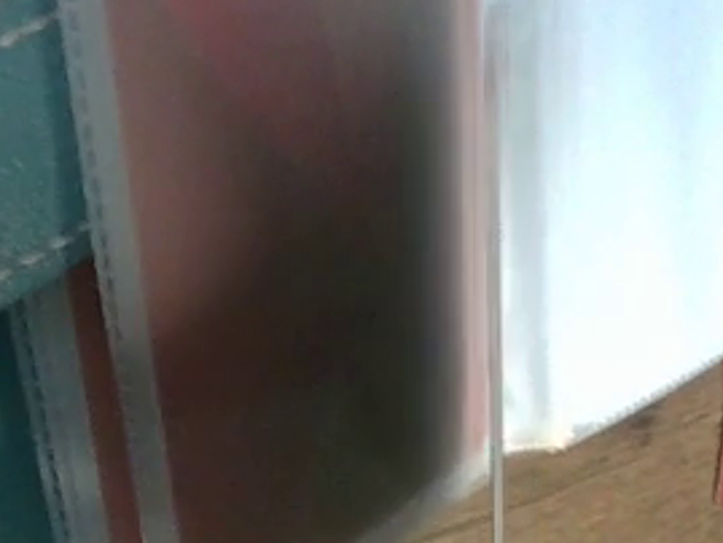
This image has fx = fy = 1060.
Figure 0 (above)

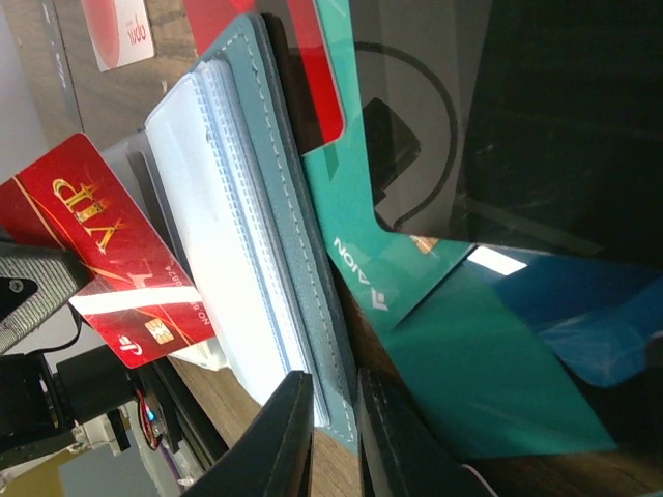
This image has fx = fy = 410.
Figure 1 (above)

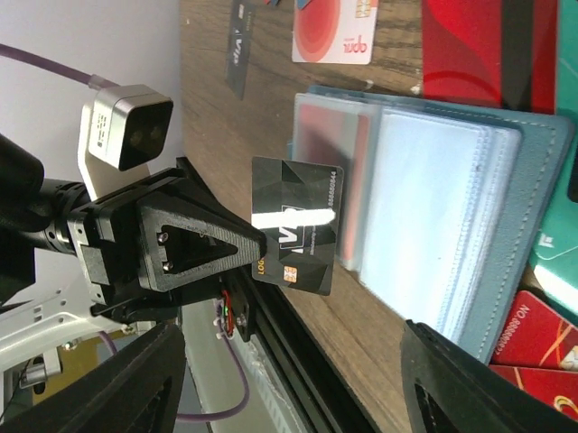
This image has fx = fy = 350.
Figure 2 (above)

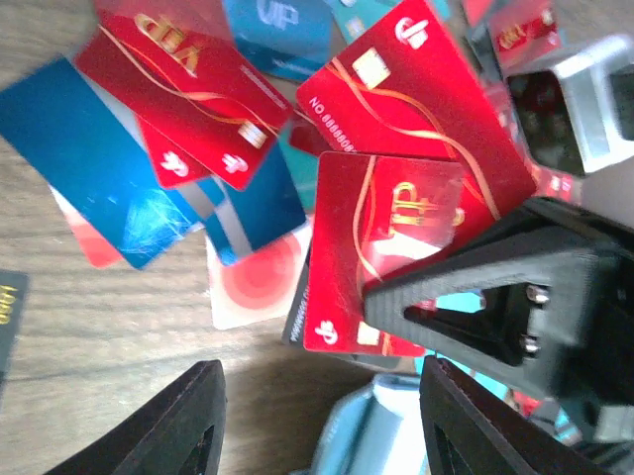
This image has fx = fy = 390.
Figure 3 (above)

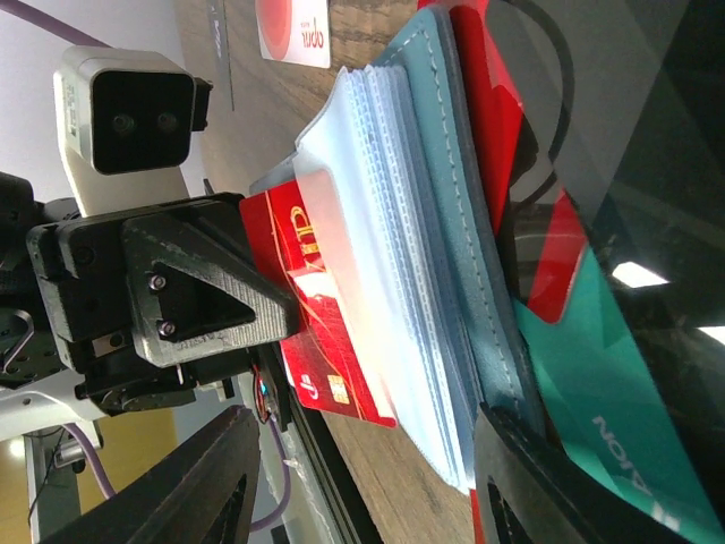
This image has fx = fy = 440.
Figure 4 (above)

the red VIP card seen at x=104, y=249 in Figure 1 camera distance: 5.9 inches
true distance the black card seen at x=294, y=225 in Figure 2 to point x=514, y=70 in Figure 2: 5.1 inches
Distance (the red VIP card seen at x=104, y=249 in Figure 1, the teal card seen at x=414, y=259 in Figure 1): 5.0 inches
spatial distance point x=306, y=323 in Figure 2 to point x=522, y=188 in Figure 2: 8.2 inches
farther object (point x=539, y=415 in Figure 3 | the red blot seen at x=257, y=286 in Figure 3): Point x=539, y=415 in Figure 3
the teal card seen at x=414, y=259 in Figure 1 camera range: 2.8 inches
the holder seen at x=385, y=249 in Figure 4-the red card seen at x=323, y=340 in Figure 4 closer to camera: The holder
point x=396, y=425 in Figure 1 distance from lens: 2.6 inches
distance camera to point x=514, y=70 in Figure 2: 4.8 inches
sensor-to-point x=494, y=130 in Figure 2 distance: 4.9 inches
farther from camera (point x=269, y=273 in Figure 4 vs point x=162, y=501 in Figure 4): Point x=269, y=273 in Figure 4
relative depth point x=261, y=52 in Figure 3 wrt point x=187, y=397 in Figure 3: 4.6 inches
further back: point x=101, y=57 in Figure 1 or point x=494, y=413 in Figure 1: Point x=101, y=57 in Figure 1
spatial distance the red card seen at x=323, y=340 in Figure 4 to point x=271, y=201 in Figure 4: 2.0 inches
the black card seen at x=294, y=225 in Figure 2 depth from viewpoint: 8.3 inches
